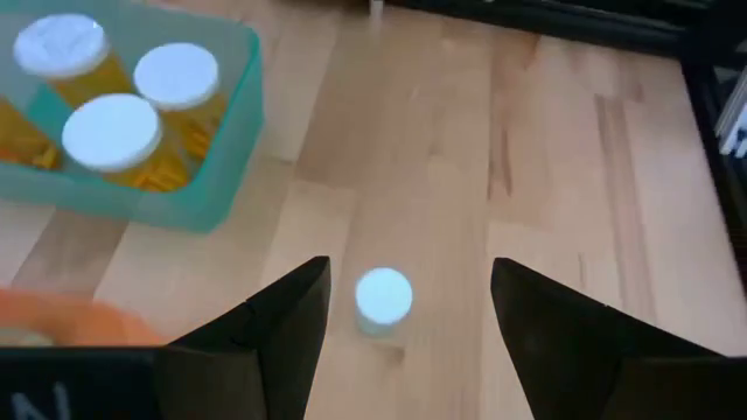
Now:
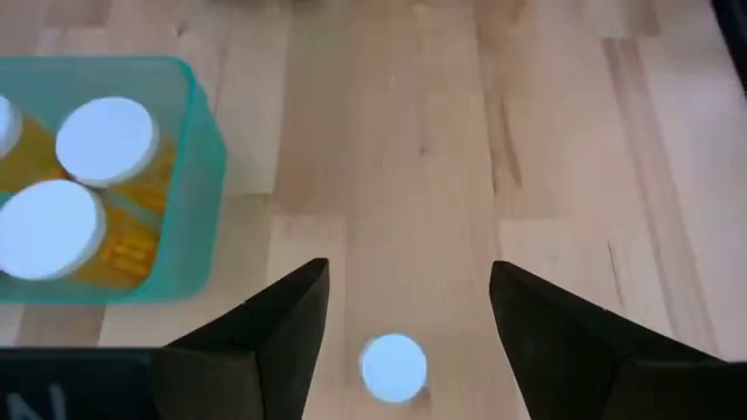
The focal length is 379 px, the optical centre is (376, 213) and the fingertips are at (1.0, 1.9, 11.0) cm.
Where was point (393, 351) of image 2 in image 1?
[386, 281]
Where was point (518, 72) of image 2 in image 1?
[522, 108]
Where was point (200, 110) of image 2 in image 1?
[256, 73]
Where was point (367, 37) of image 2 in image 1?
[399, 57]
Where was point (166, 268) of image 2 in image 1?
[192, 200]
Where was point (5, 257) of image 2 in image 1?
[71, 141]
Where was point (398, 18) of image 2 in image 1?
[429, 47]
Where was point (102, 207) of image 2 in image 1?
[161, 125]
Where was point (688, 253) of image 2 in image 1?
[646, 276]
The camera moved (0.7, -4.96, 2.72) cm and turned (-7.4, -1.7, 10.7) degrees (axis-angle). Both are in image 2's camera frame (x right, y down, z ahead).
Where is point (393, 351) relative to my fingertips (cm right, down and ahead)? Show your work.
Match in image 1: (386, 281)
Lens distortion: small
With the camera's turn undone = (386, 281) rotated by (7.4, 1.7, -10.7) degrees = (405, 228)
Parallax in y = 228 - 351 = -123 px
Pixels from centre = 228 - 213 = 15 px
Depth = (focal length * move down - pixels from centre * move ahead) / parallax = (379 * (-4.96) - 15 * 2.72) / (-123) = (-1879.84 - 40.8) / (-123) = -1920.64 / (-123) = 15.6 cm
Right of the camera = (x - centre x) * depth / focal length = (393 - 376) * 15.6 / 379 = 0.7 cm
Down from the camera = (y - centre y) * depth / focal length = (351 - 213) * 15.6 / 379 = 5.7 cm
From the fingertips = (right, down, depth) - fingertips = (0.7, 5.7, 15.6) - (1.0, 1.9, 11.0) = (-0.3, 3.8, 4.6) cm
Is that point where the fingertips would close? no
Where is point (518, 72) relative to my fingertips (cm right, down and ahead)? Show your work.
Match in image 1: (522, 108)
Lens distortion: small
With the camera's turn undone = (522, 108) rotated by (7.4, 1.7, -10.7) degrees = (515, 23)
Parallax in y = 23 - 72 = -49 px
Pixels from centre = 23 - 213 = -190 px
Depth = (focal length * move down - pixels from centre * move ahead) / parallax = (379 * (-4.96) - (-190) * 2.72) / (-49) = (-1879.84 - (-516.8)) / (-49) = -1363.04 / (-49) = 27.8 cm
Right of the camera = (x - centre x) * depth / focal length = (518 - 376) * 27.8 / 379 = 10.4 cm
Down from the camera = (y - centre y) * depth / focal length = (72 - 213) * 27.8 / 379 = -10.3 cm
From the fingertips = (right, down, depth) - fingertips = (10.4, -10.3, 27.8) - (1.0, 1.9, 11.0) = (9.4, -12.2, 16.8) cm
Is that point where the fingertips would close? no
